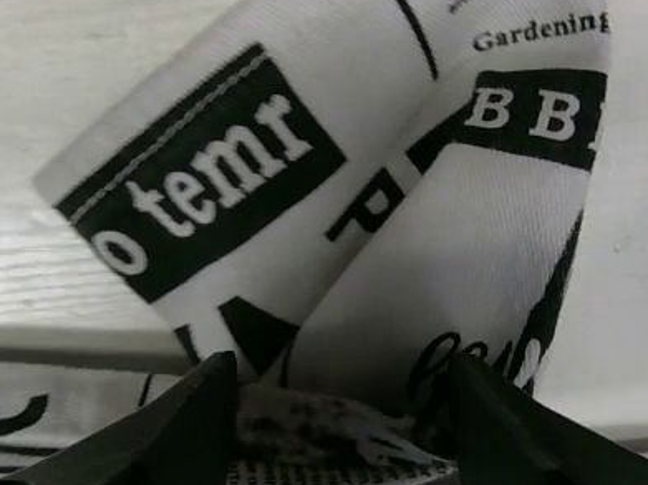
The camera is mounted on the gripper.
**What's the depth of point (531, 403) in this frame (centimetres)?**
Approx. 10.8 cm.

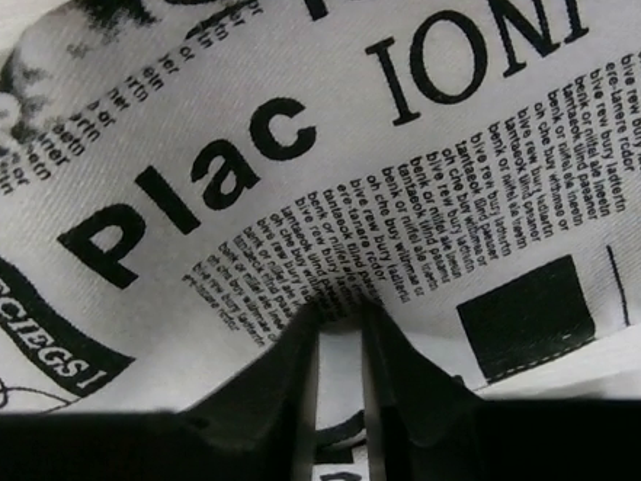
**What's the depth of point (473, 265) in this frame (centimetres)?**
Approx. 13.8 cm.

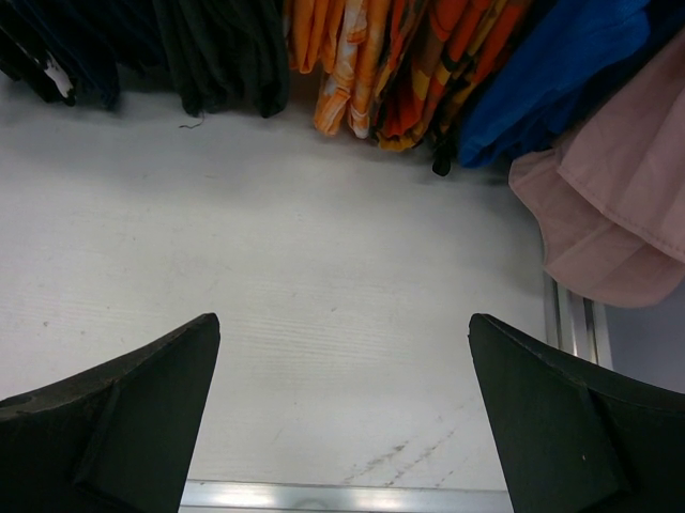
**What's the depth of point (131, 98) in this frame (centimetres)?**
Approx. 43.6 cm.

